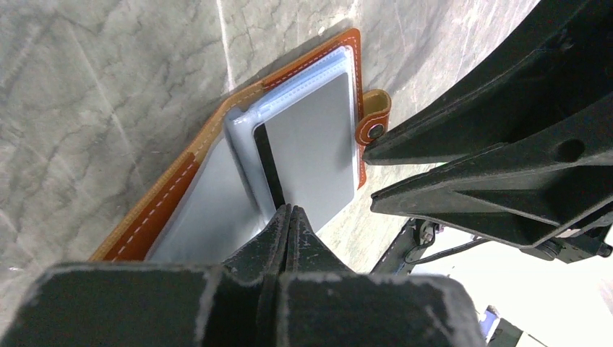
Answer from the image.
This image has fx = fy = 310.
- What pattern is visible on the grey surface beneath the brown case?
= The surface has a marble-like pattern with pale veins.
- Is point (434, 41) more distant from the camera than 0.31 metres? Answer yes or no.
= no
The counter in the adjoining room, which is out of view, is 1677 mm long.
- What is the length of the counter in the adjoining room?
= The counter in the adjoining room is 1677 mm long.
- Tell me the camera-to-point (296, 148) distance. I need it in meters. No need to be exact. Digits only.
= 0.14
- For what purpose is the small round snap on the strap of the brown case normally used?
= The snap is normally used to fasten the case shut.
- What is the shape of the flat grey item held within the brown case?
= The flat grey item is rectangular.
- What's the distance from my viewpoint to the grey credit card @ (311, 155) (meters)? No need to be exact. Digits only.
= 0.15
